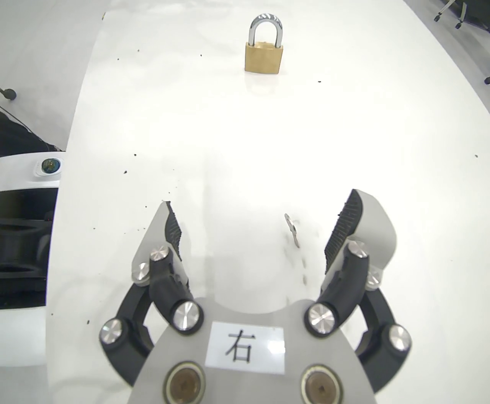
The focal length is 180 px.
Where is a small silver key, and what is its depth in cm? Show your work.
Location: (292, 229)
Endpoints: (286, 213), (299, 247)
Size in pixels = sqrt((299 - 286)**2 + (247 - 213)**2) = 36 px
True size ~ 3.2 cm
Distance from the camera = focal length * true size / size in pixels = 180 * 3.2 / 36 = 16.0 cm
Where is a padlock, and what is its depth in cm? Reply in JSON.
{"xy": [264, 53], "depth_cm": 21.4}
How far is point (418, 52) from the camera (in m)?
0.269
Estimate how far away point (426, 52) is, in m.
0.272
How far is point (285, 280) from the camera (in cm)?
15.1
